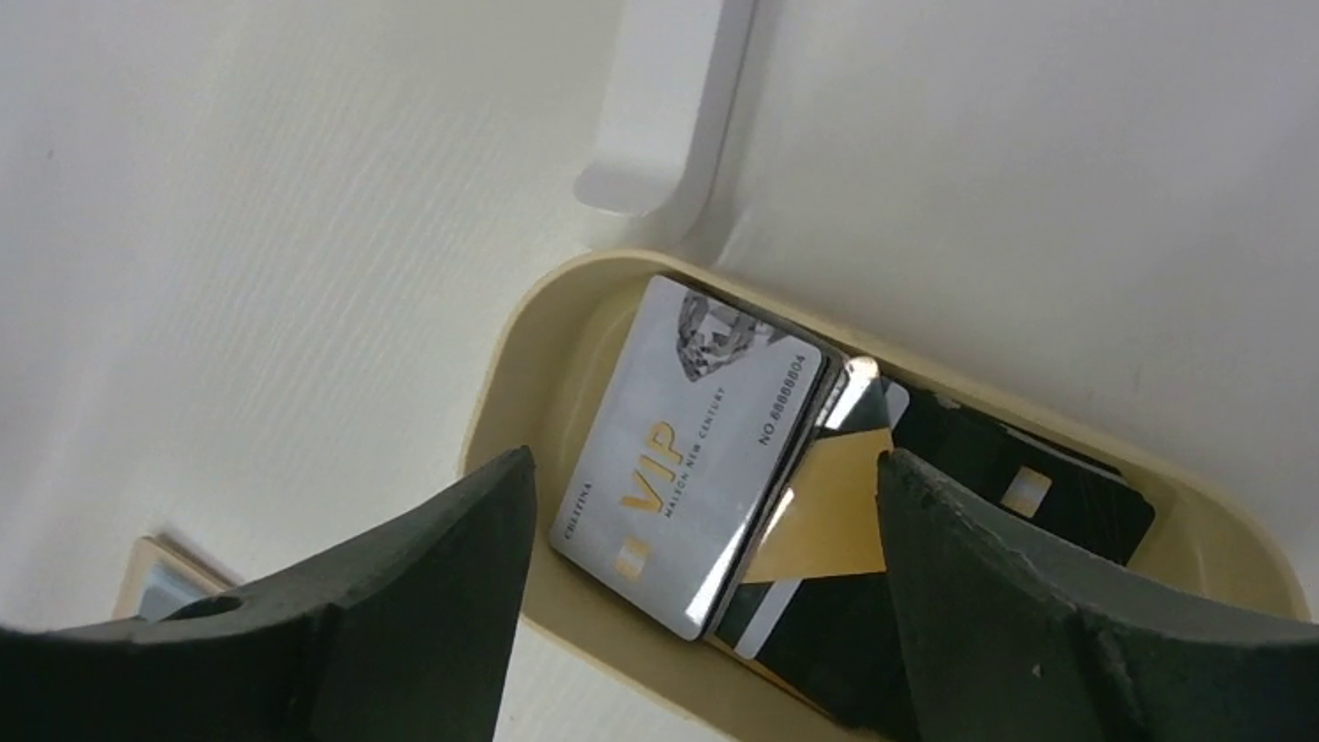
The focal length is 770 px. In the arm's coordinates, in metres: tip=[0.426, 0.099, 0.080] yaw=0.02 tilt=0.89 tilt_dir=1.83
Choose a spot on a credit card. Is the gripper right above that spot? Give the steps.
Credit card: pixel (723, 375)
Going straight down, the gripper lands at: (758, 436)
Gap right in the image ≈ -0.010 m
Gap up in the image ≈ 0.015 m
Image right, in the arm's axes = (cos(yaw), sin(yaw)) = (cos(0.02), sin(0.02)) = (1.000, 0.020)
Image up, in the arm's axes = (-sin(yaw), cos(yaw)) = (-0.020, 1.000)
Move = gap right · image right + gap up · image up = -0.010 · (1.000, 0.020) + 0.015 · (-0.020, 1.000) = (-0.010, 0.015) m
Target = tip + move = (0.426, 0.099) + (-0.010, 0.015) = (0.416, 0.114) m
Length of the move = √((-0.010)² + 0.015²) = 0.018 m
Lined up (within 0.02 m)? 0.018 < 0.02, so yes
